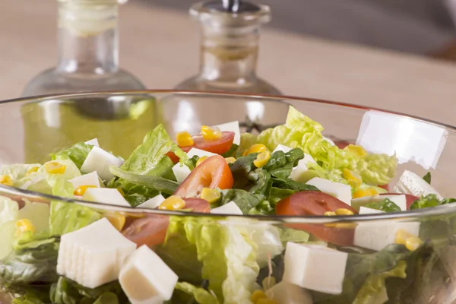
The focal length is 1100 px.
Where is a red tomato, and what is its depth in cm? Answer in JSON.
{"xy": [317, 209], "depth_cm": 45.0}
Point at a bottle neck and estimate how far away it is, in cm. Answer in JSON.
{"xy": [87, 39], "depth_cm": 70.9}
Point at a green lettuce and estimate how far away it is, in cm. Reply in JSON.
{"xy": [323, 149], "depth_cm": 54.3}
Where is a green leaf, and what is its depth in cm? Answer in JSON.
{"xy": [74, 153], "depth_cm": 53.0}
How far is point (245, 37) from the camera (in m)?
0.719
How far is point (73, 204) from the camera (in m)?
0.388
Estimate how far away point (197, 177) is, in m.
0.470
